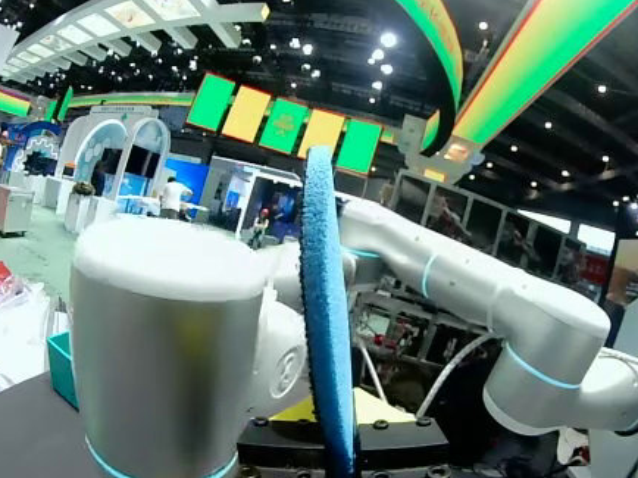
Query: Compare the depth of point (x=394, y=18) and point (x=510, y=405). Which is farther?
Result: point (x=394, y=18)
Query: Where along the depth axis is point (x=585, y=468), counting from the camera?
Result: around 0.58 meters
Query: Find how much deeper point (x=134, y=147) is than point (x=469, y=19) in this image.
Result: around 1.44 meters
